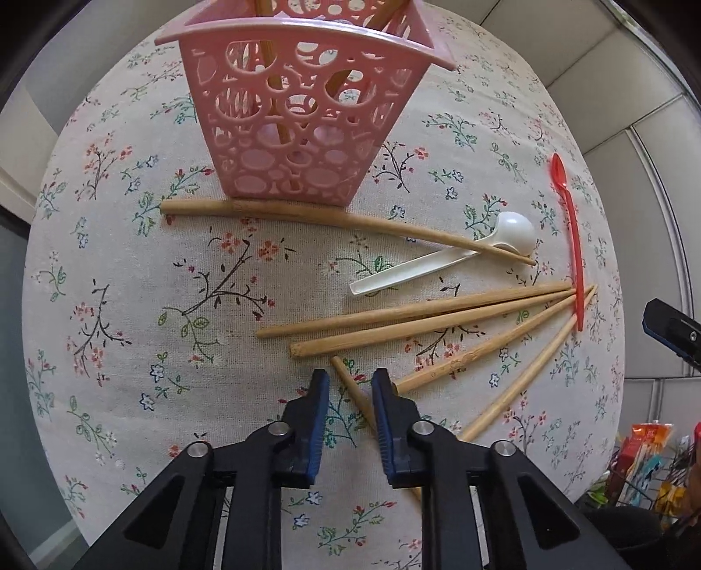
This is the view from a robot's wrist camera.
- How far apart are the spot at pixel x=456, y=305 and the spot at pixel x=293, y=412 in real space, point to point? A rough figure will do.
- 11 centimetres
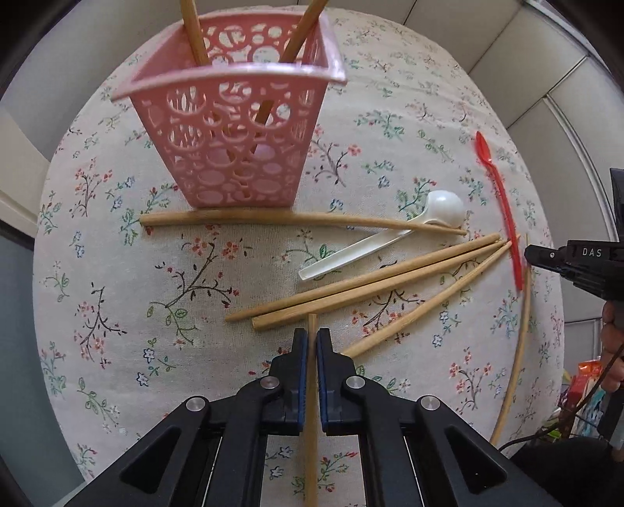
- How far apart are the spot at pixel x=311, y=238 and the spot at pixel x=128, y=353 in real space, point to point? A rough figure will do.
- 14 centimetres
